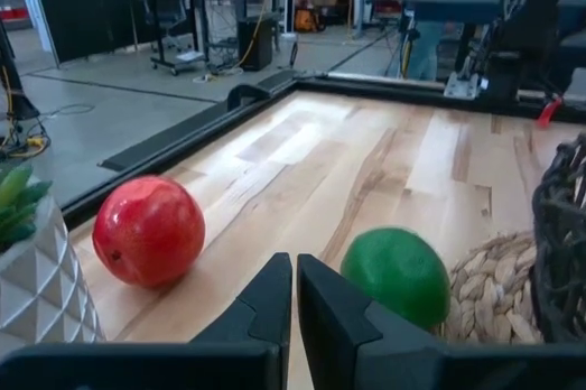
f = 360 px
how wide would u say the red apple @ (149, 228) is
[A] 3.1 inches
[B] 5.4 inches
[A]

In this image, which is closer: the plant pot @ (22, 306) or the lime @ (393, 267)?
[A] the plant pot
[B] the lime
[A]

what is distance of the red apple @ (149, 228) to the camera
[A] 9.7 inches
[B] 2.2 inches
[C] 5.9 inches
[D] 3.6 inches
[A]

